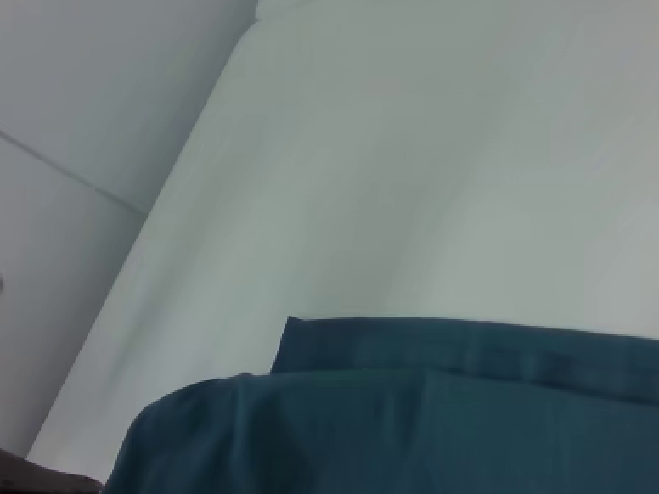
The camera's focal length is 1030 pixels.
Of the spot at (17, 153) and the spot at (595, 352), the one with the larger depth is the spot at (17, 153).
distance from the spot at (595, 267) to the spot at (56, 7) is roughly 78.3cm
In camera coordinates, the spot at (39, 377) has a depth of 111.7cm.
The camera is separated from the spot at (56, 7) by 106.3cm.
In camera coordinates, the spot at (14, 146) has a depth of 107.0cm.
